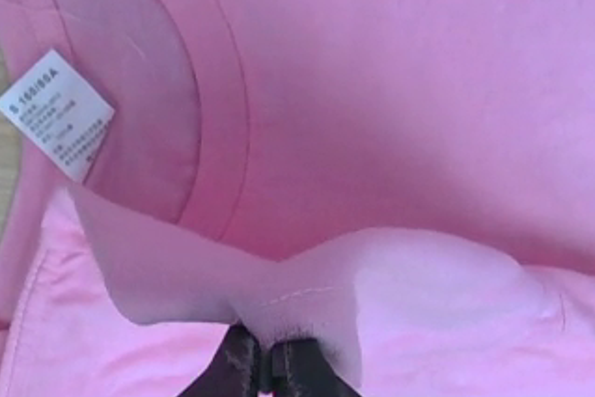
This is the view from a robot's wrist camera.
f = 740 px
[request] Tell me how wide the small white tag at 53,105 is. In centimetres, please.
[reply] 4 centimetres
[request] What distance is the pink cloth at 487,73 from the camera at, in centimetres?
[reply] 28 centimetres
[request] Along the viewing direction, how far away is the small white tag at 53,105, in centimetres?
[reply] 27 centimetres
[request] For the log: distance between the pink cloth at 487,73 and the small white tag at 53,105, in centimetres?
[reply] 17 centimetres
